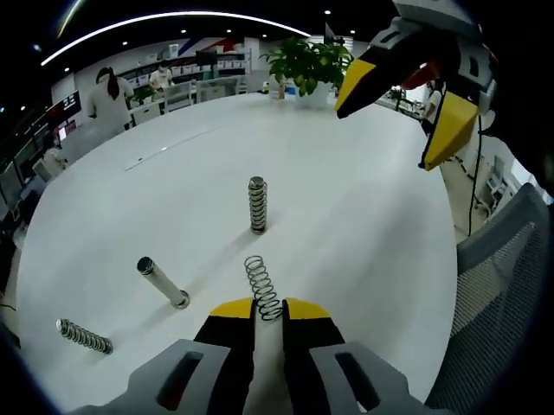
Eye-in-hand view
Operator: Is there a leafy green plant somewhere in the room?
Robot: Yes, there is.
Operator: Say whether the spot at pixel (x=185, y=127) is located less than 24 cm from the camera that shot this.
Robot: no
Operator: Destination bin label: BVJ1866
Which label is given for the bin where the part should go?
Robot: BVJ1866
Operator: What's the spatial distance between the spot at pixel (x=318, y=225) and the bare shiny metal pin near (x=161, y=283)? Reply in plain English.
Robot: About 15.5 cm apart.
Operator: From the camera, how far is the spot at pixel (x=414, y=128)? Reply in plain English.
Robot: 71.4 cm, roughly.
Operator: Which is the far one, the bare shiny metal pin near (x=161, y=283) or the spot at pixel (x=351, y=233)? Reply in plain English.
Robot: the spot at pixel (x=351, y=233)
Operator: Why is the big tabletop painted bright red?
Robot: It isn't red; the tabletop is white.
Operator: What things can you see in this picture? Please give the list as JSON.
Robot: ["white table", "metal pins", "springs", "robot grippers", "potted plant", "mesh-backed chair", "people in the background"]
